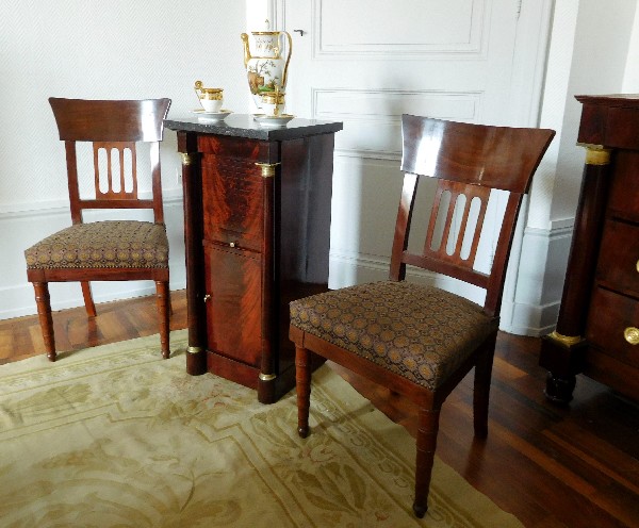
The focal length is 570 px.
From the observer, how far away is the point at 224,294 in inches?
80.8

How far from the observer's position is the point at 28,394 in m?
2.04

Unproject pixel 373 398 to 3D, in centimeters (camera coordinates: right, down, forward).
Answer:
(19, 49, 206)

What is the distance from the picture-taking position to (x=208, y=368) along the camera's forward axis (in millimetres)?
2203

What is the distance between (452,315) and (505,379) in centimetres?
80

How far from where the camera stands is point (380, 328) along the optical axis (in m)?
1.51

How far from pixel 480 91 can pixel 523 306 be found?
95 cm

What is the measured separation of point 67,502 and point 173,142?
6.13 ft

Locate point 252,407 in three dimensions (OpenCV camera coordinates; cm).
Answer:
(-23, 50, 198)

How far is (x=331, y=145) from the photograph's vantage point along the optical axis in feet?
6.83

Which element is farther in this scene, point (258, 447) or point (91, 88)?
point (91, 88)

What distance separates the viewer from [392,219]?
2766 millimetres

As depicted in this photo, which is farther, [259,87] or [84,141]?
[84,141]

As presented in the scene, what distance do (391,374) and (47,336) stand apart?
1.46m

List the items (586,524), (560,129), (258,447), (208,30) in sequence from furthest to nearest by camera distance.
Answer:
(208,30), (560,129), (258,447), (586,524)

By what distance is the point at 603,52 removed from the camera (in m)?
2.33

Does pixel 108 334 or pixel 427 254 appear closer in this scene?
pixel 427 254

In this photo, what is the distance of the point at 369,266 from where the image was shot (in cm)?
289

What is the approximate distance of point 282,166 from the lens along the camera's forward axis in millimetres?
1814

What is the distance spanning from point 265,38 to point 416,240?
123 centimetres

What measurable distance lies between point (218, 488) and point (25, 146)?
1.83 meters

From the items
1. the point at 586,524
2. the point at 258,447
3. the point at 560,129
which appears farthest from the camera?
the point at 560,129

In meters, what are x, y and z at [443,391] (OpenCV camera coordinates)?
(0.32, 0.32, 1.45)
